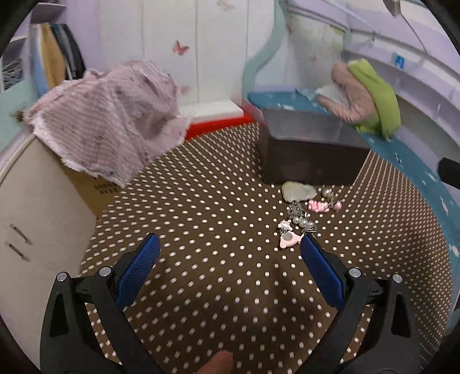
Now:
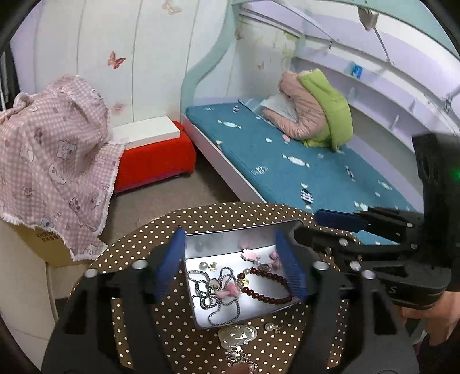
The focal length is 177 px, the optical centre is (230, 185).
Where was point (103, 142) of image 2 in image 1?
[171, 115]
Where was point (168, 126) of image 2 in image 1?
[232, 106]
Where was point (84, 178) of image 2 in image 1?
[151, 142]
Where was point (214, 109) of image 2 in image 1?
[273, 96]
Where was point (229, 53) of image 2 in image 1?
[283, 45]
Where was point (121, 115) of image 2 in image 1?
[187, 96]
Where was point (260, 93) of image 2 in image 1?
[315, 83]
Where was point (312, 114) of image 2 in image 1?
[361, 101]
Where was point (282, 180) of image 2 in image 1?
hidden
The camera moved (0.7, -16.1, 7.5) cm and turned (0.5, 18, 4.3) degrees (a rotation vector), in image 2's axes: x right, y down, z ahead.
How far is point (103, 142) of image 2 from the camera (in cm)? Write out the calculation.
In image 1: (171, 115)
Lens distortion: too large to triangulate
Depth by eye ≈ 81.1 cm
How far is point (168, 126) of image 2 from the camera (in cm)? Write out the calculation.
In image 1: (232, 106)
Lens distortion: too large to triangulate
Depth by eye ≈ 111.0 cm
